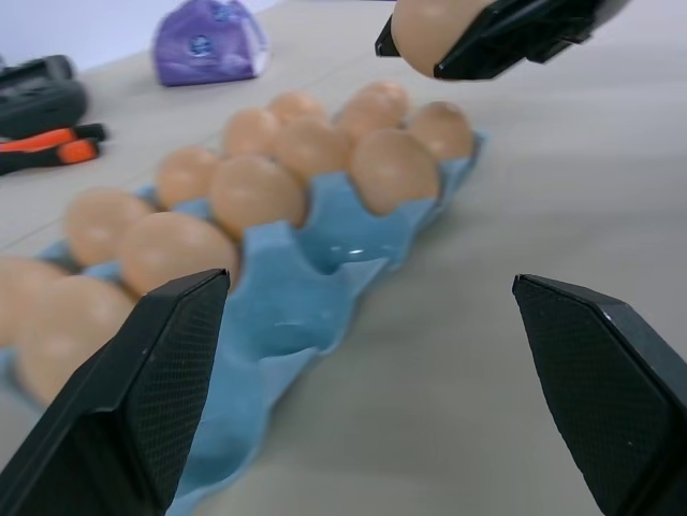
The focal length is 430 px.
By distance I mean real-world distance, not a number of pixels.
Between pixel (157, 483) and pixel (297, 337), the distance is 112 mm.
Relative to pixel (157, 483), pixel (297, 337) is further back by 112 mm.
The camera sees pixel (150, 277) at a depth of 164 mm.
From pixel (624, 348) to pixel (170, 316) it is 73 mm.
